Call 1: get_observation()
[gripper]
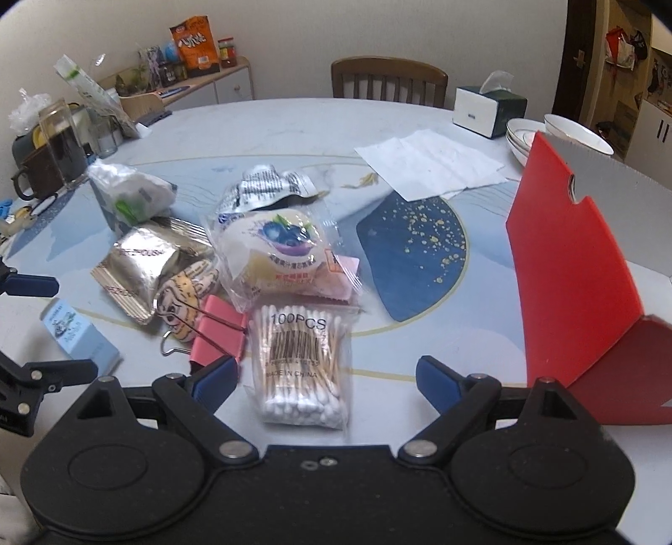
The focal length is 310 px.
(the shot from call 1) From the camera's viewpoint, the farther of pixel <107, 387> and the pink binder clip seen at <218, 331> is the pink binder clip seen at <218, 331>.
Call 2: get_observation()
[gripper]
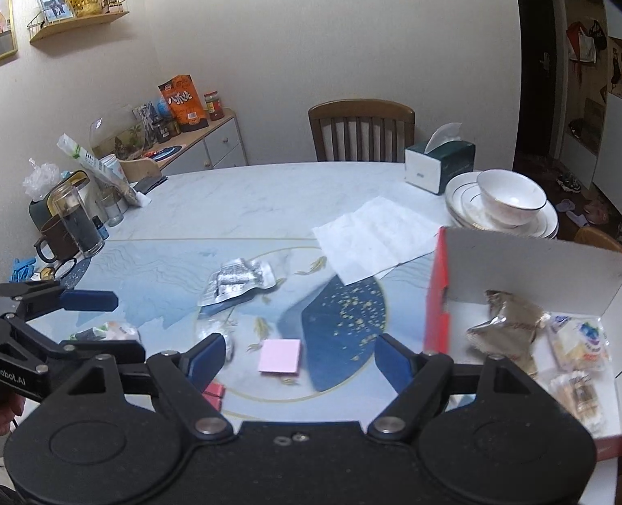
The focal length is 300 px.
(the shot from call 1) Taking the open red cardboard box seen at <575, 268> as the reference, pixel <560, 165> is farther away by 25 mm.
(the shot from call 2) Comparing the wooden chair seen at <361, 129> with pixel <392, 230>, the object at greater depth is the wooden chair seen at <361, 129>.
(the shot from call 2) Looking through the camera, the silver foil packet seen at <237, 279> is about 408 mm away.
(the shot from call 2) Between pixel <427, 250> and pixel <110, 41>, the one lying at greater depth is pixel <110, 41>.
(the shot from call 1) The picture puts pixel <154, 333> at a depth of 212 mm.
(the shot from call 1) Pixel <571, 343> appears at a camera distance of 129 mm.
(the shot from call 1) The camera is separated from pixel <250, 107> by 578 mm.
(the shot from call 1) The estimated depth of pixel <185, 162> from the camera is 411 mm.
